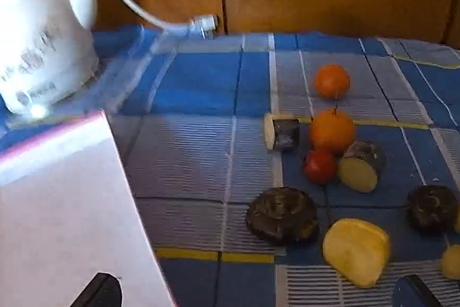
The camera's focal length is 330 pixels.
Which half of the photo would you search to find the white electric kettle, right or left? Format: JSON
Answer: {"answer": "left"}
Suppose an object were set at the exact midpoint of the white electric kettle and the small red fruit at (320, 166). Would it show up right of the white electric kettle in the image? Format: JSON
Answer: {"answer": "yes"}
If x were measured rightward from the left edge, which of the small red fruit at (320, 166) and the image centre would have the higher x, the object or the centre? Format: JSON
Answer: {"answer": "the object"}
